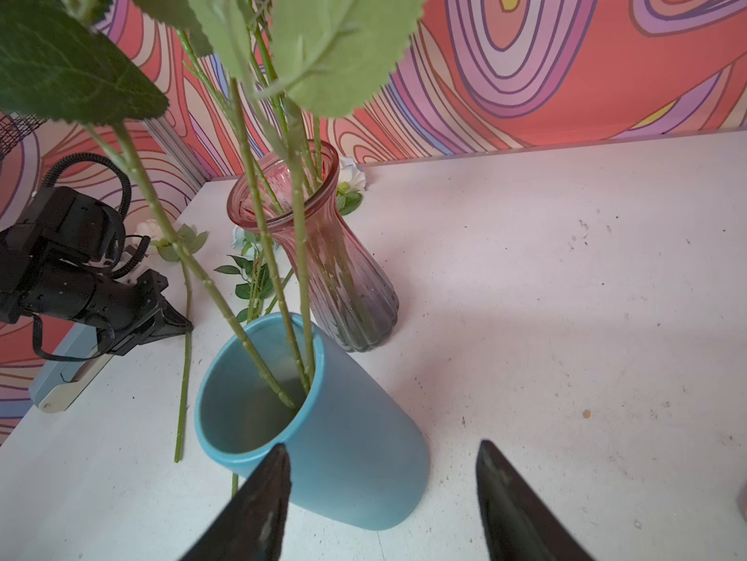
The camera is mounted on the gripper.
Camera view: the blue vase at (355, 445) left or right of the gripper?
left
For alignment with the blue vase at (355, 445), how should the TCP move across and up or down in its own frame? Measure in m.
0.014 meters left, 0.067 meters down
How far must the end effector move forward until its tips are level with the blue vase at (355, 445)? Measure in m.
0.055 meters
